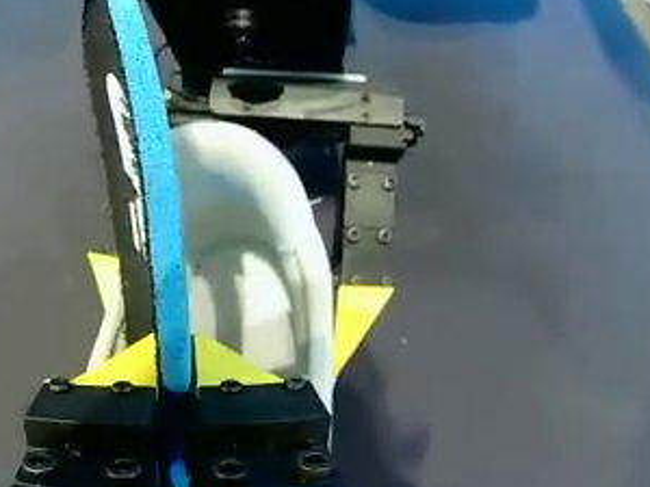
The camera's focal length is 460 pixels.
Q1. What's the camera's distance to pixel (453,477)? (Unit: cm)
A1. I'd say 19.2 centimetres.

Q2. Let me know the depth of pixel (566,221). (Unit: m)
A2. About 0.245 metres.

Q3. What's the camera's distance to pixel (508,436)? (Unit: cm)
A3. It's about 20.1 centimetres away.

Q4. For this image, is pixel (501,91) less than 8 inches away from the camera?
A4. nope

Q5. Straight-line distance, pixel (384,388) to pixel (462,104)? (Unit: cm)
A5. That's roughly 17.1 centimetres.

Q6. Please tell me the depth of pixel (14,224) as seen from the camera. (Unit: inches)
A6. 8.6 inches, roughly.

